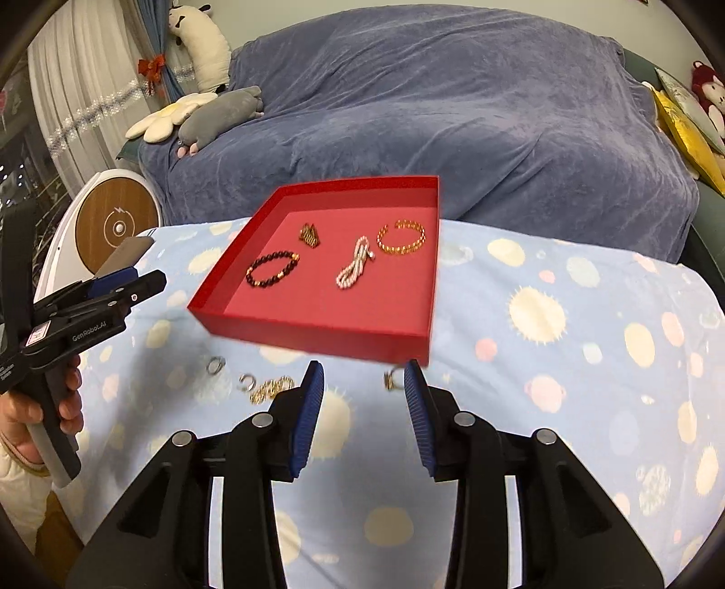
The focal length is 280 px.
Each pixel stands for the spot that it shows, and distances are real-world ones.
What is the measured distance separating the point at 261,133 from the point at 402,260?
85.8cm

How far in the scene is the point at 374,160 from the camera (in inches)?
27.70

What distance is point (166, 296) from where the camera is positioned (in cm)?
34.5

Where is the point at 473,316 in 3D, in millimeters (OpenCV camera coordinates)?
(103, 21, 246)

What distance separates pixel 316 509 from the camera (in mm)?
158

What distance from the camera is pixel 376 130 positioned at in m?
0.68

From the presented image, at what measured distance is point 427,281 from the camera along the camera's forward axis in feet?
0.91

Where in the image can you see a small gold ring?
(390, 379)

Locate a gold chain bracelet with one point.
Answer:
(403, 236)

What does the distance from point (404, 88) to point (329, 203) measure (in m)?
0.79

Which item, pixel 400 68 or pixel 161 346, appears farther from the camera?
pixel 400 68

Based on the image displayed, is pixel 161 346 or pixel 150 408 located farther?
pixel 161 346

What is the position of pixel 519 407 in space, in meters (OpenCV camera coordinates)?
(0.124, 0.090, 0.183)

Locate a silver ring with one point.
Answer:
(215, 364)

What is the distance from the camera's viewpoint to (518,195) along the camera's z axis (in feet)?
2.05

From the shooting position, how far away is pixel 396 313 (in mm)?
262

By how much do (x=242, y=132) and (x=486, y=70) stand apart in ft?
3.19

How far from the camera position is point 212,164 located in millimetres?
857

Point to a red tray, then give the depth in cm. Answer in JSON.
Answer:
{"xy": [316, 332], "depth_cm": 21.2}

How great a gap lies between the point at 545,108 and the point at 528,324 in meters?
0.90

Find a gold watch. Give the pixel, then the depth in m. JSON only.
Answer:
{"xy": [308, 234], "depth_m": 0.356}

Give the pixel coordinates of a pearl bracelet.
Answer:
(355,269)

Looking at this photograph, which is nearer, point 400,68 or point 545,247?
point 545,247
